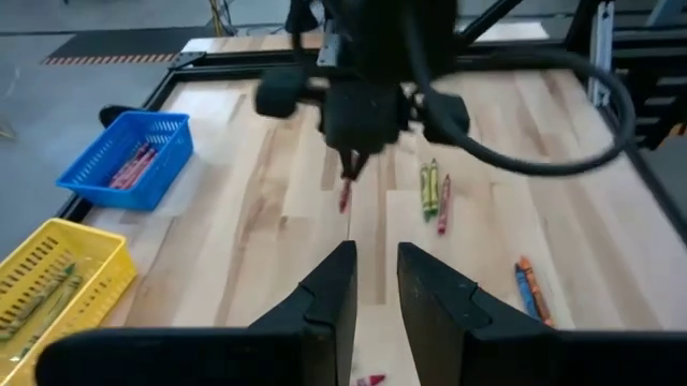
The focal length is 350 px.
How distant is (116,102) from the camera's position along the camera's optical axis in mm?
2247

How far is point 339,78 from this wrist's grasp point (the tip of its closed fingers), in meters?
0.19

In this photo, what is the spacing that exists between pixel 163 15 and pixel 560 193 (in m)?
3.66

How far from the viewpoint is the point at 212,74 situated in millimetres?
659

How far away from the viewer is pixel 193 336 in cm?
3.5

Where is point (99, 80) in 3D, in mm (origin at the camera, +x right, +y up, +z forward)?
(-1755, 819, 2442)

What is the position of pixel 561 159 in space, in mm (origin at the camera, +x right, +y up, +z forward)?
(288, 50, 462)

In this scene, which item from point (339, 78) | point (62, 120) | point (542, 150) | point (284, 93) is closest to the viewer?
point (339, 78)

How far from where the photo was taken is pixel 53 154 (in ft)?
6.38

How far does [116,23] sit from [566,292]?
154.02 inches

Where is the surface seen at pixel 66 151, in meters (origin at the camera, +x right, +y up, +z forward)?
(-1.596, 0.254, 1.956)

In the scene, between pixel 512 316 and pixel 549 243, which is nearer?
pixel 512 316

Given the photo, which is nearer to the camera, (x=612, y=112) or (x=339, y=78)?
(x=339, y=78)

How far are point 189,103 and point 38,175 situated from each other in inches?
72.42

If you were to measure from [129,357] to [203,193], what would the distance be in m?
0.47

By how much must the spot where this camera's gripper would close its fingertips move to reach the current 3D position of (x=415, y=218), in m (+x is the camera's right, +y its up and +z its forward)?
(0.073, -0.007, 0.311)

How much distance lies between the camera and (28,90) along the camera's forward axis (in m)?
2.43

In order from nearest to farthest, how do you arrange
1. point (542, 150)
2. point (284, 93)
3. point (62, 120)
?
point (284, 93), point (542, 150), point (62, 120)

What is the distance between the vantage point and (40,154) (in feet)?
6.41

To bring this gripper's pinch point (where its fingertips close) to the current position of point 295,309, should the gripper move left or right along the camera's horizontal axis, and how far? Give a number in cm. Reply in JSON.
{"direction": "left", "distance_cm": 2.0}

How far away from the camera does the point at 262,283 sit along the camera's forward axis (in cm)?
38.0

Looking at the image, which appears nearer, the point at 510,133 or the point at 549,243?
the point at 549,243

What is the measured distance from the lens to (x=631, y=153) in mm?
459

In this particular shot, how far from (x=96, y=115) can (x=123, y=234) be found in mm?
2226

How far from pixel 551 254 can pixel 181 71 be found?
2.237 feet

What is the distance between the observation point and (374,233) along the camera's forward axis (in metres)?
0.41

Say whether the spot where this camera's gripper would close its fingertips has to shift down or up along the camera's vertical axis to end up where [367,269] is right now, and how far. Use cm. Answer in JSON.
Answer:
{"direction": "down", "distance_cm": 6.1}
